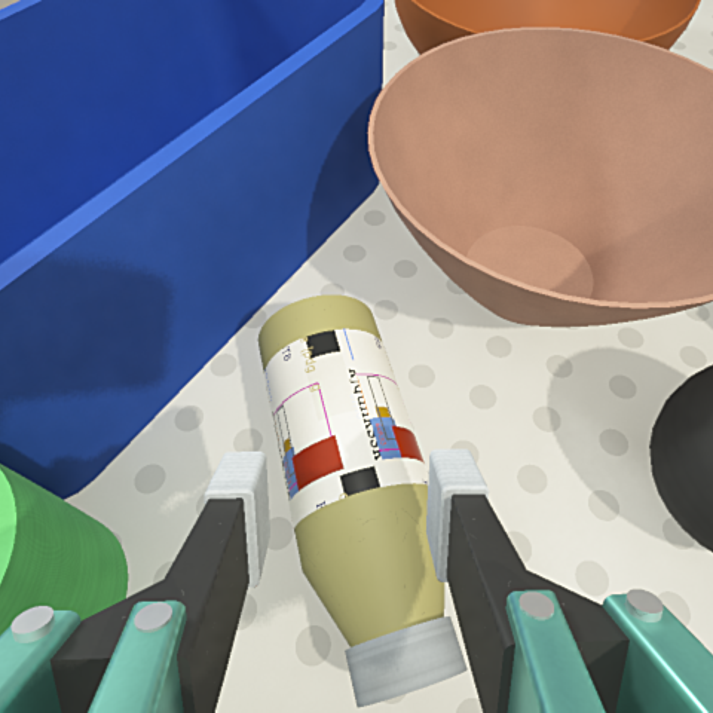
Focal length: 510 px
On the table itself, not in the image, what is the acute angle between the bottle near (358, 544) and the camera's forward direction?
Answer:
13°
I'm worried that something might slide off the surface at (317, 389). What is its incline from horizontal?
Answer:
16°
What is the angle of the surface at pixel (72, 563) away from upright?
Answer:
0°
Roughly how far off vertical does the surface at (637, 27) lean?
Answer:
38°
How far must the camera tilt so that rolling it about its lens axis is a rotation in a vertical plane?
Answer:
58°
